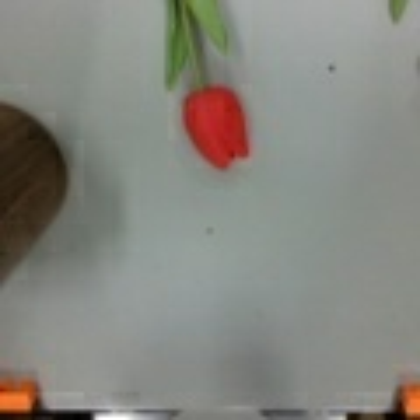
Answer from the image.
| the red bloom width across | 3.1 cm |
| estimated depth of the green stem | 28.4 cm |
